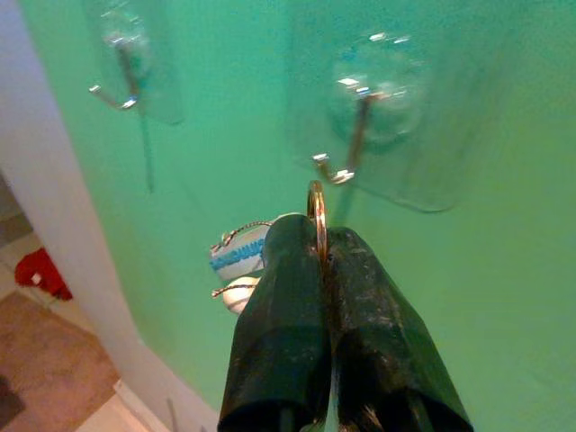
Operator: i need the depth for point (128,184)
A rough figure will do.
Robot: 23cm.
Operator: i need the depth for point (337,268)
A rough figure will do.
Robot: 8cm.
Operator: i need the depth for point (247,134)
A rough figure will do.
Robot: 14cm.
